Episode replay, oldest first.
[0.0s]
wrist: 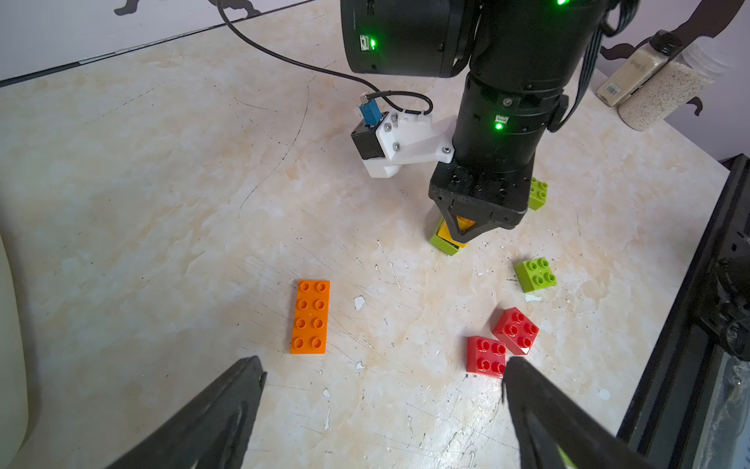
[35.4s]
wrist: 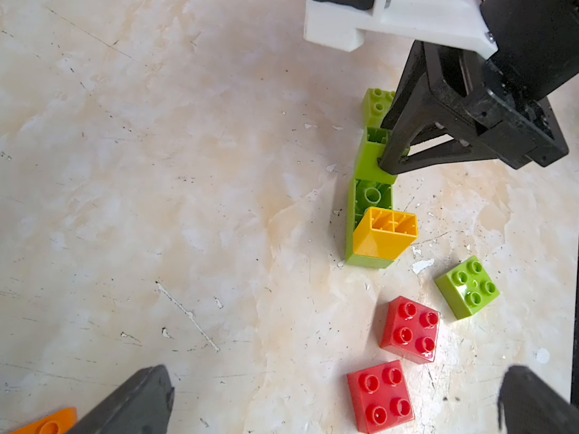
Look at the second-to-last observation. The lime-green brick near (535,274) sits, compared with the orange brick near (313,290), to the right in the photo.
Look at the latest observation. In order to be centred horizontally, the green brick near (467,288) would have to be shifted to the left.
